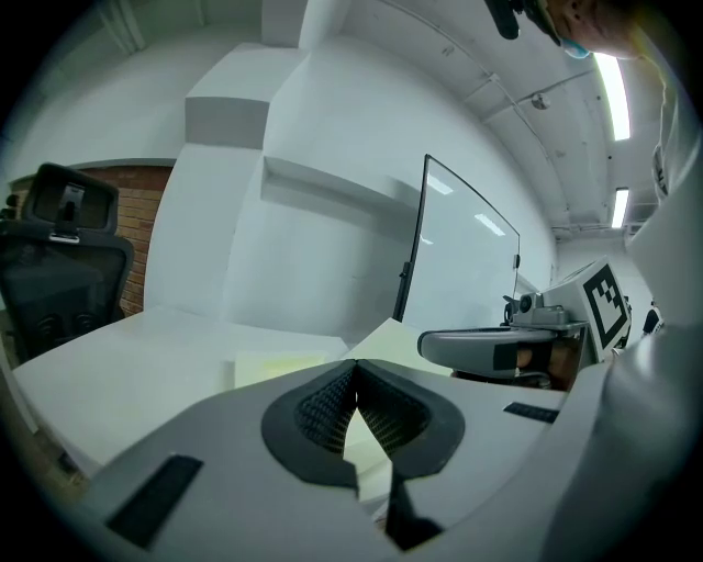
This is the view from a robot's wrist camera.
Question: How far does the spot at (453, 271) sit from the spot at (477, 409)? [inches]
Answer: Approximately 33.2 in

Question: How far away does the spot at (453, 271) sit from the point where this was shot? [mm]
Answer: Approximately 750 mm

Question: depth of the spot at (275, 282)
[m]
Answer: Approximately 0.766 m

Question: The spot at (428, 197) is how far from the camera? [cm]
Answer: Approximately 67.6 cm

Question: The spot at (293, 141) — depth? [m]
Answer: Approximately 0.596 m

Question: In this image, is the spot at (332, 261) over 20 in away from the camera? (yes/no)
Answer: Yes

